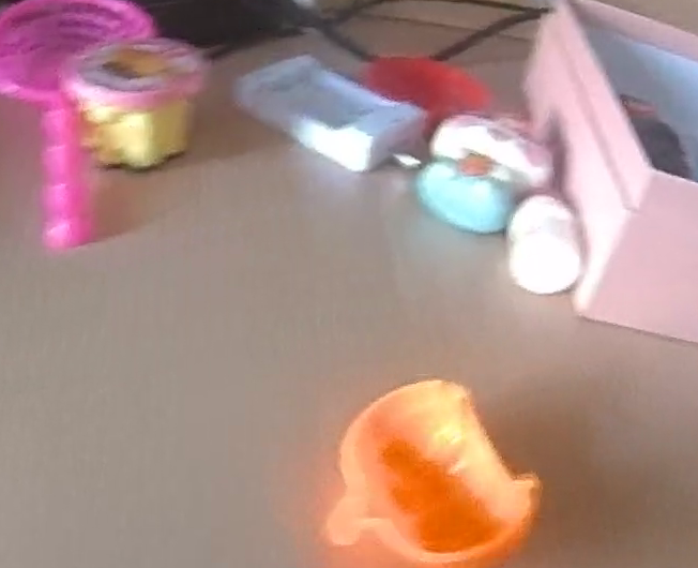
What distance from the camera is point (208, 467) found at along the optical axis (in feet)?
0.709

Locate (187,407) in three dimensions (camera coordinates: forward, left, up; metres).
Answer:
(0.231, 0.047, -0.036)

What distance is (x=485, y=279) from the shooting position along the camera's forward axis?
0.304m

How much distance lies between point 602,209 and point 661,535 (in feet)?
0.407

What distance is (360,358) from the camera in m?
0.259

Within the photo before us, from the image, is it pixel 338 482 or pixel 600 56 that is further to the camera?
pixel 600 56

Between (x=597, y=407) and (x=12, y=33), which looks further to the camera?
(x=12, y=33)

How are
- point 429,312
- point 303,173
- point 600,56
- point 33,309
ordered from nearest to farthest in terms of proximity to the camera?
point 33,309
point 429,312
point 303,173
point 600,56

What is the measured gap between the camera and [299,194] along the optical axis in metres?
0.325

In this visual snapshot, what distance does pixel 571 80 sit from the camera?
1.168ft

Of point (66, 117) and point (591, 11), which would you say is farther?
point (591, 11)

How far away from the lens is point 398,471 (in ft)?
0.683

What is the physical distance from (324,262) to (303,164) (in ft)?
0.219

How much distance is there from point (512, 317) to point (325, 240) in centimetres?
7.5

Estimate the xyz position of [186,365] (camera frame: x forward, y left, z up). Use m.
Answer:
(0.244, 0.050, -0.025)

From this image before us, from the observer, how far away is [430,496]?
0.675 ft

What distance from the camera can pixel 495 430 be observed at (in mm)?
246

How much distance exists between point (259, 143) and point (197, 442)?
0.169 meters

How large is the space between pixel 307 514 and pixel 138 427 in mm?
56

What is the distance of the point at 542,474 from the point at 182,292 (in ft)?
0.435

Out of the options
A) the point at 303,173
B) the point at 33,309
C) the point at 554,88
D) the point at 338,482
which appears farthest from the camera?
the point at 554,88

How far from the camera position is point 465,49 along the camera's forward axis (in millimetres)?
459

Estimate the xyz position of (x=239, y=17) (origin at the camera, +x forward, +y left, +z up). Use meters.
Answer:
(0.414, 0.056, 0.145)
